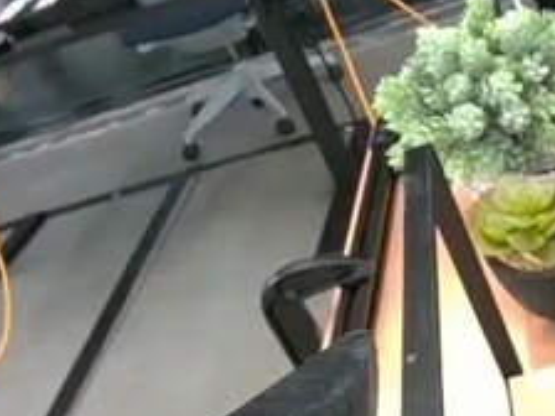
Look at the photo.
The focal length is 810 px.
Measure how far the spot at pixel column 95, row 315 and the spot at pixel column 526, row 303 are from each other.
[A] 105 centimetres
[B] 48 centimetres
[C] 227 centimetres
[D] 494 centimetres
C
Check whether the spot at pixel column 526, row 303 lies at a greater depth than the spot at pixel column 6, row 144.
[A] No
[B] Yes
A
distance camera the spot at pixel column 95, row 315
[A] 260 centimetres
[B] 144 centimetres
A
Looking at this photo, what's the depth of the spot at pixel column 303, row 298?
[A] 30 centimetres
[B] 55 centimetres
B
depth of the spot at pixel column 70, row 117
[A] 126 centimetres
[B] 395 centimetres
[C] 698 centimetres
[D] 223 centimetres
B
